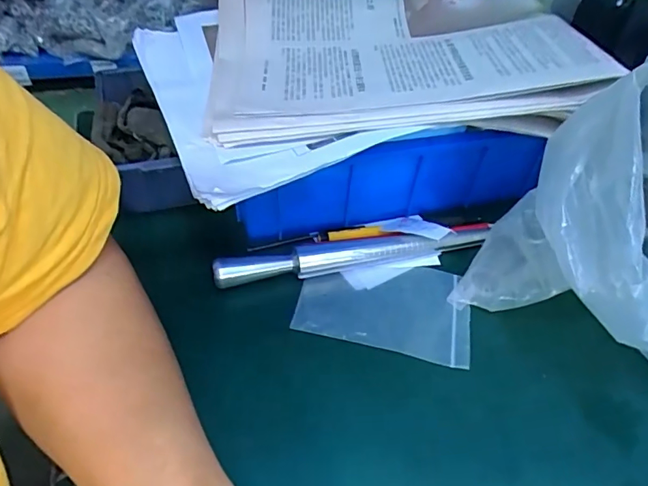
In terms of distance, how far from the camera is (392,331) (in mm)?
337

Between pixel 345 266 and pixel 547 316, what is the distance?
149mm

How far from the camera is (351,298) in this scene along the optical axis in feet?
1.17

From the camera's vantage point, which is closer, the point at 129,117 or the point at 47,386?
the point at 47,386

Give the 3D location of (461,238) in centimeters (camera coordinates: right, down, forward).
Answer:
(10.9, -0.3, 38.5)

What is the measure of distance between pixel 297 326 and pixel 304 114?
0.478ft

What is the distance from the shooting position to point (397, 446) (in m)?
0.29

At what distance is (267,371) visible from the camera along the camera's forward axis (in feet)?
1.03

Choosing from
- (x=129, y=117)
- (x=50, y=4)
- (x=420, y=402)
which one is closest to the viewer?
(x=420, y=402)

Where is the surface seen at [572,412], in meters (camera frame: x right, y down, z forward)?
(0.161, 0.109, 0.313)

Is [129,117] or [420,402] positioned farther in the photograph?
[129,117]

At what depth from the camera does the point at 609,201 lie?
24.8cm

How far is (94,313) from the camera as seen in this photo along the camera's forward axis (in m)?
0.26

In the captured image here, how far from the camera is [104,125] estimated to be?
40.3 cm

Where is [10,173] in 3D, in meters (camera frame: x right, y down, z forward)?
(-0.133, -0.029, 0.205)

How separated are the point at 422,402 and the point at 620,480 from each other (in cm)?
12.1

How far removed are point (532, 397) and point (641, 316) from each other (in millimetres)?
98

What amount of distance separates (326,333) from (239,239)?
11.2cm

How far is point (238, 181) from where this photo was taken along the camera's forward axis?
29.4 centimetres

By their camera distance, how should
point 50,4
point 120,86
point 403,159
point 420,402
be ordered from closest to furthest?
point 420,402 < point 403,159 < point 120,86 < point 50,4

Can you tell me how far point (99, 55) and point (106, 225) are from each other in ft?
7.81

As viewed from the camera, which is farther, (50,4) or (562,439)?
(50,4)

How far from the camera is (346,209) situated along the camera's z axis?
0.39m
